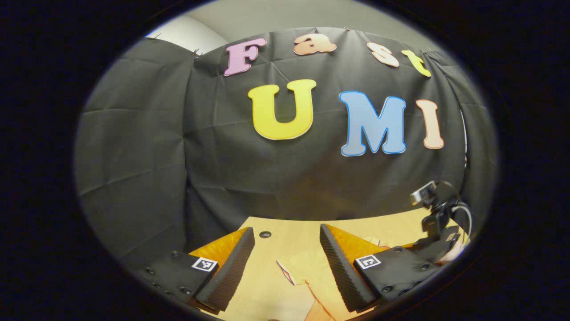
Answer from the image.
Find the depth of pixel (319, 160).
[A] 0.641 metres
[B] 1.236 metres
[C] 2.384 metres
[D] 4.599 metres
[A]
distance pixel (319, 160) and pixel (290, 270)
[A] 1.578 metres
[B] 0.532 metres
[C] 0.916 metres
[D] 2.715 metres
[B]
What distance is pixel (198, 95) from the camera at?
[A] 3.269 metres
[B] 1.540 metres
[C] 0.725 metres
[C]
Estimate depth: pixel (250, 107).
[A] 0.668 metres
[B] 0.345 metres
[A]
